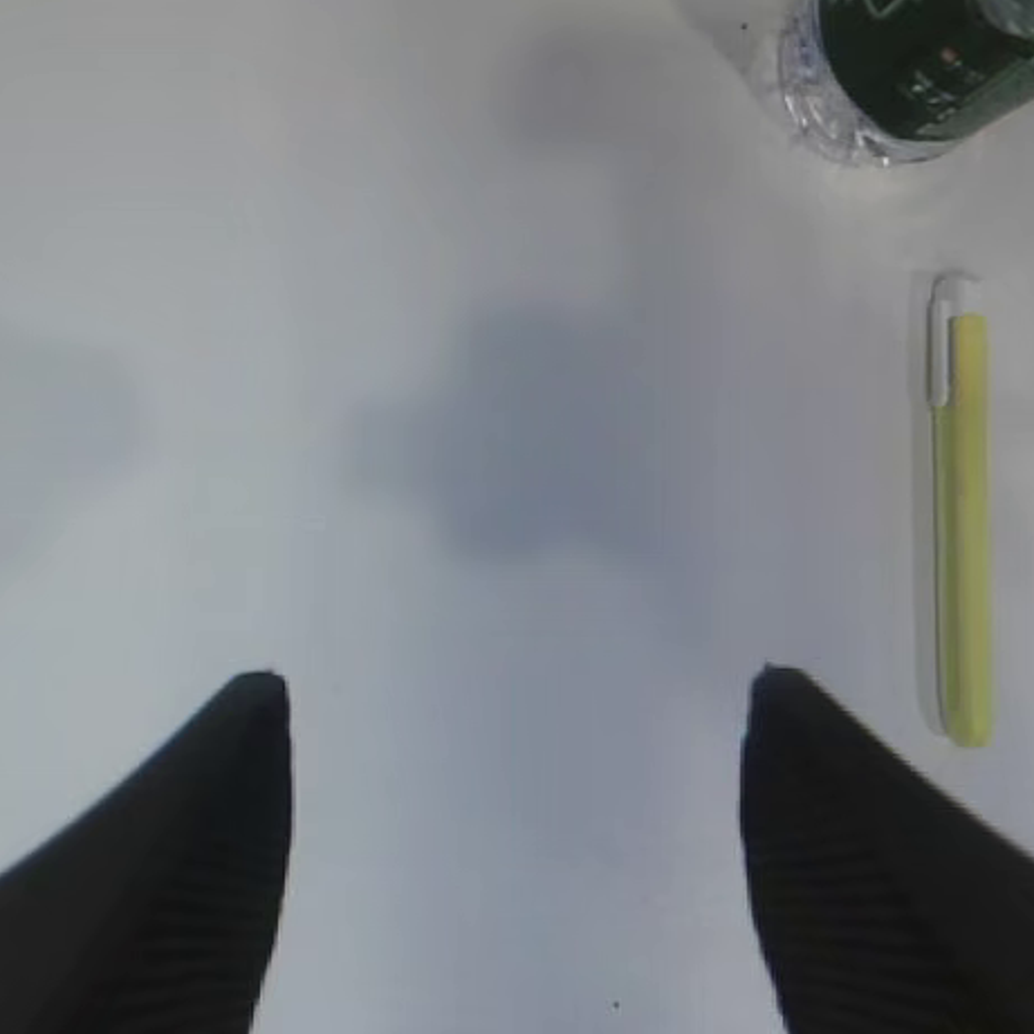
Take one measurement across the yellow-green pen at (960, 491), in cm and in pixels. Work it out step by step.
Real size: about 13.1 cm
Endpoints: (956, 274), (965, 745)
Size in pixels = sqrt((965 - 956)^2 + (745 - 274)^2) = 471 px
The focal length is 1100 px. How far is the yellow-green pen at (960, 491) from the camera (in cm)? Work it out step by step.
Depth = focal length * real size / size in pixels = 1100 * 13.1 / 471 = 30.6 cm
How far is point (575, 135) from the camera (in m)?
0.300
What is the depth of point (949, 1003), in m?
0.070
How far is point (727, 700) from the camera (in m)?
0.290
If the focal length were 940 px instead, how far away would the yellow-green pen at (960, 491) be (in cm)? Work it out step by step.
Depth = focal length * real size / size in pixels = 940 * 13.1 / 471 = 26.1 cm
